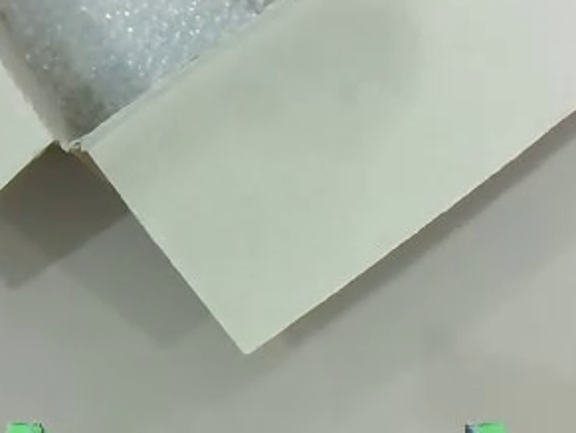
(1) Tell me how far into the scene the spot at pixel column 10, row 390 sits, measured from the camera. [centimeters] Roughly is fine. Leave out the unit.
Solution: 39
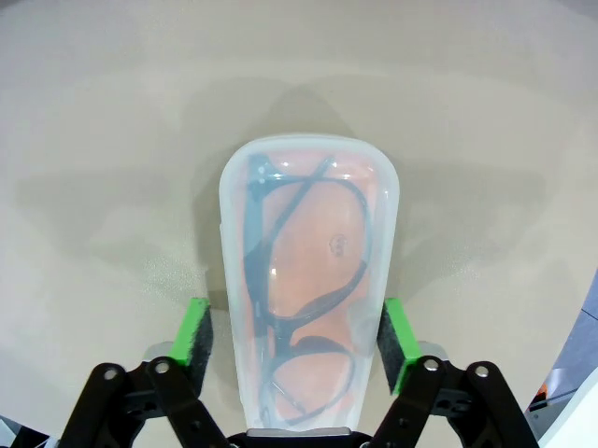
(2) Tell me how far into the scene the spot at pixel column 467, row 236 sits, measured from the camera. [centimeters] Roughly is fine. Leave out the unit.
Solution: 15
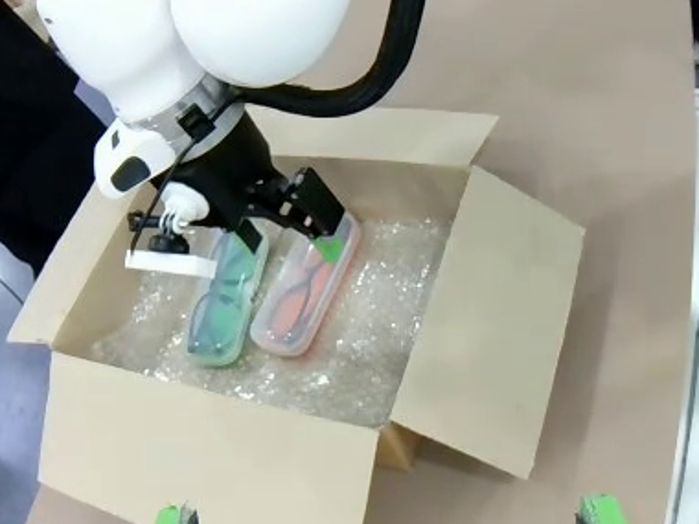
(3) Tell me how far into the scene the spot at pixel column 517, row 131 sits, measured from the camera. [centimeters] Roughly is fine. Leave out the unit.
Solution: 72
